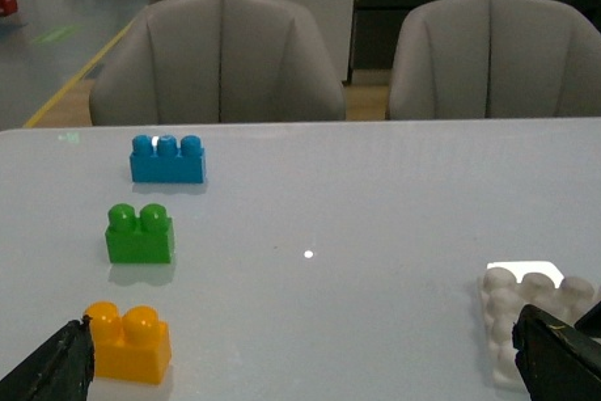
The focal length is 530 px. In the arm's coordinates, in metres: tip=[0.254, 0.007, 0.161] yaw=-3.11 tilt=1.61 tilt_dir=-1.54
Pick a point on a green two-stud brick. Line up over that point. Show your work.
Green two-stud brick: at (142, 233)
Where the gripper would land: below the picture
Error right in the picture ≈ -0.099 m
Error up in the picture ≈ 0.370 m
Picture right, in the arm's axes = (cos(yaw), sin(yaw)) = (cos(-3.11), sin(-3.11)) = (-1.000, -0.032)
Picture up, in the arm's axes = (-sin(yaw), cos(yaw)) = (0.032, -1.000)
Move = error right × picture right + error up × picture up = -0.099 × (-1.000, -0.032) + 0.370 × (0.032, -1.000) = (0.111, -0.367) m
New position = tip + move = (0.254, 0.007) + (0.111, -0.367) = (0.365, -0.360) m
Distance to move = √(0.111² + (-0.367)²) = 0.383 m
Lined up before the move (within 0.02 m)? 0.383 ≥ 0.02, so no
